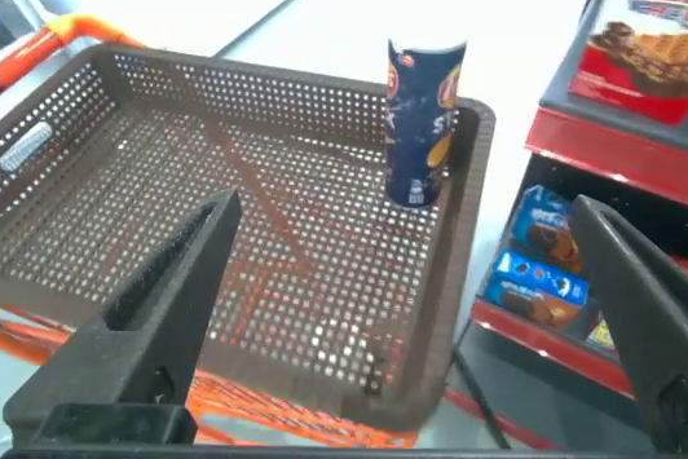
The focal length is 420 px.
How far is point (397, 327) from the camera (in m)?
0.407
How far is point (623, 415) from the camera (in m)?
1.004
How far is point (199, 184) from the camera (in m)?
0.515
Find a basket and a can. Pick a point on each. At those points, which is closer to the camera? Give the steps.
Basket: pixel (151, 188), depth ≈ 51.5 cm
Can: pixel (419, 123), depth ≈ 37.8 cm
Compare the depths: 37.8 < 51.5
Closer: can
